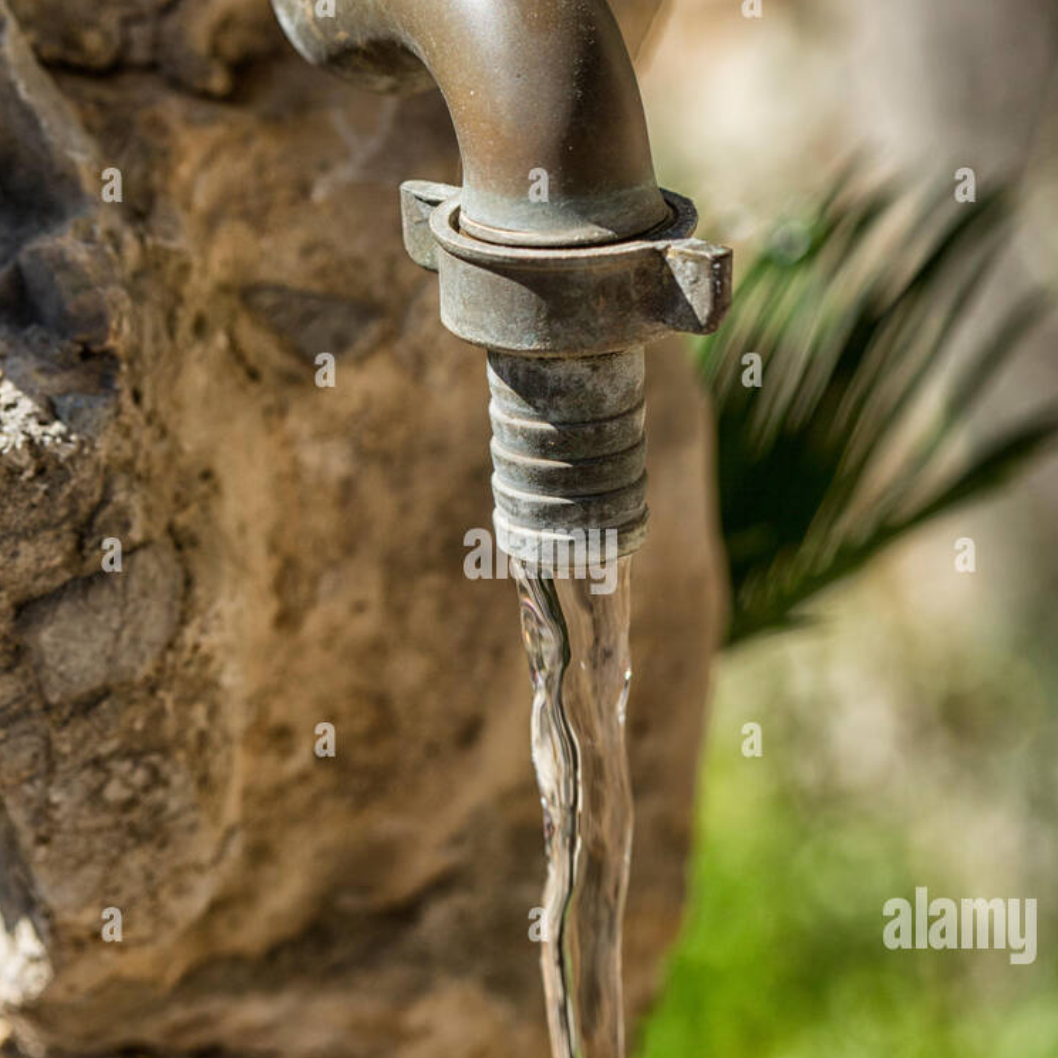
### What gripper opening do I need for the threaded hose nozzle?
2.2 cm.

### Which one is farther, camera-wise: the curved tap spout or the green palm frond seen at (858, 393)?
The green palm frond.

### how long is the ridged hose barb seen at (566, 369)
4.7 cm.

